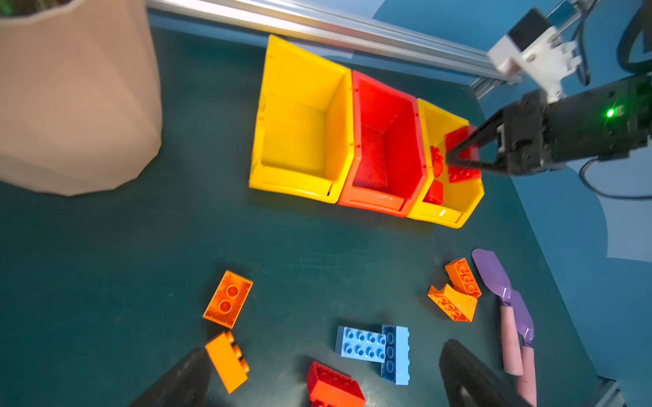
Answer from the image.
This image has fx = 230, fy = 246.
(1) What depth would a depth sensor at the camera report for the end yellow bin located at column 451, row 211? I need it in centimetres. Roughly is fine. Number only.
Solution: 38
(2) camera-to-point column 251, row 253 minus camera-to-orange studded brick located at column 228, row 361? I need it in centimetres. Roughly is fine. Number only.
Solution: 7
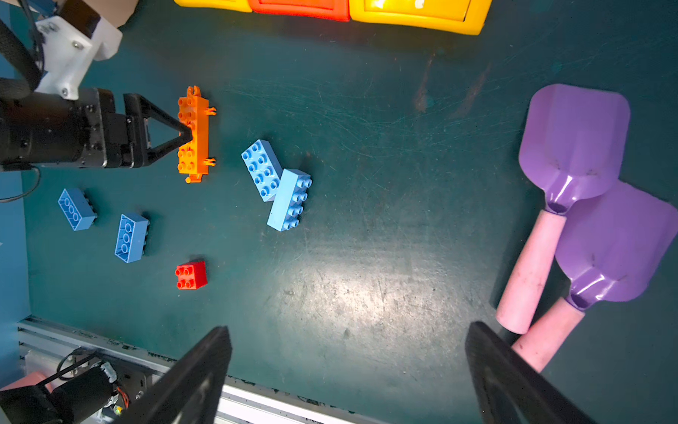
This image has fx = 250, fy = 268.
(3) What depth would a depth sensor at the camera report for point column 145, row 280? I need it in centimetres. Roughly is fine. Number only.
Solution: 41
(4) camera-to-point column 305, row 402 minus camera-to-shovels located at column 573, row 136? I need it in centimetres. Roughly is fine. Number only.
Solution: 14
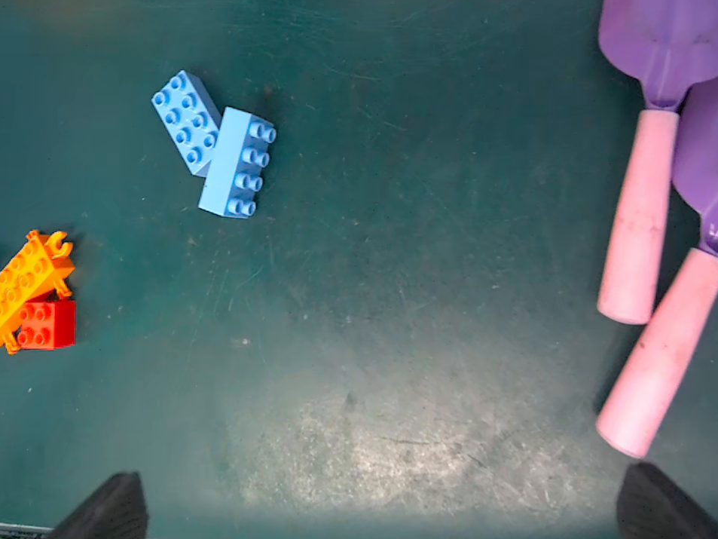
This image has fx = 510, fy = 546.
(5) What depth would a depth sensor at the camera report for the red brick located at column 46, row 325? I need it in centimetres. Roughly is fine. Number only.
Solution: 38
